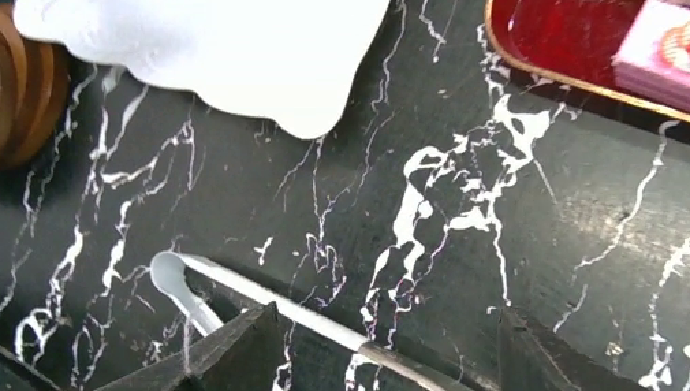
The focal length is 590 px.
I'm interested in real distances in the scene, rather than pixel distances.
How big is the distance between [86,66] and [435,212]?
257 mm

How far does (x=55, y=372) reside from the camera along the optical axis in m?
0.372

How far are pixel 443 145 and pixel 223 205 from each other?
0.129m

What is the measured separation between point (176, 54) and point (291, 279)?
0.481 ft

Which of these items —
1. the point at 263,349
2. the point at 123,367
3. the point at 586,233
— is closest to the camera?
the point at 263,349

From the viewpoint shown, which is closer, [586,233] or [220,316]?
[586,233]

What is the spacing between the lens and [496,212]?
274 mm

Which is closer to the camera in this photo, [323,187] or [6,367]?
[323,187]

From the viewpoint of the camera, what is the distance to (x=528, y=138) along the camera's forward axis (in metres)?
0.274

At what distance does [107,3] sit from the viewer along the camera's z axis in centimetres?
38.6

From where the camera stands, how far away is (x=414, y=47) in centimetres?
31.0

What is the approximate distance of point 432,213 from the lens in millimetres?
287

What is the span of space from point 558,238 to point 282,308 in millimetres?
144

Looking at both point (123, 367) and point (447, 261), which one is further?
point (123, 367)

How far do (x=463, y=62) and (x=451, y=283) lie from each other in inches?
4.32

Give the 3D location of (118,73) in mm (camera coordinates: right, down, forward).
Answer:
(-139, -75, 395)

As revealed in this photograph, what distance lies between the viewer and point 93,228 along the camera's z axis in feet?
1.246

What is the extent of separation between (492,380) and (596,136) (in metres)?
0.121

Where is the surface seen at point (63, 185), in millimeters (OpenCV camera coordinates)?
(-176, -5, 398)

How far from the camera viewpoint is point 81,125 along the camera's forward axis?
15.77 inches

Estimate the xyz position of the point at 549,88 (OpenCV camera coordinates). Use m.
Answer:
(0.097, -0.050, 0.275)

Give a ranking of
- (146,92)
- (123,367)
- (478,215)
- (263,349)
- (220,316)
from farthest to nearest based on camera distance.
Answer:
1. (146,92)
2. (123,367)
3. (220,316)
4. (478,215)
5. (263,349)

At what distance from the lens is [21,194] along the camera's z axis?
16.24 inches
